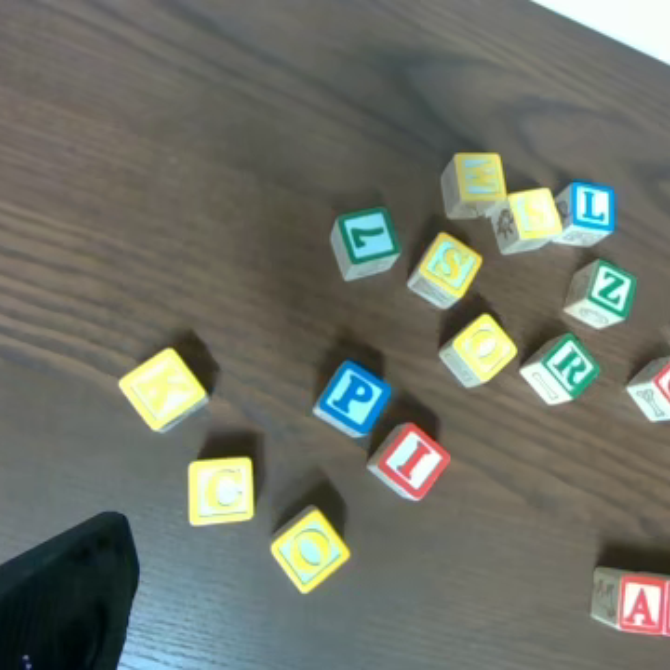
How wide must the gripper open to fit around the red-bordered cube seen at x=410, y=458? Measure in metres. 0.034 metres
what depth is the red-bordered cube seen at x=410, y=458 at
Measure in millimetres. 320 millimetres
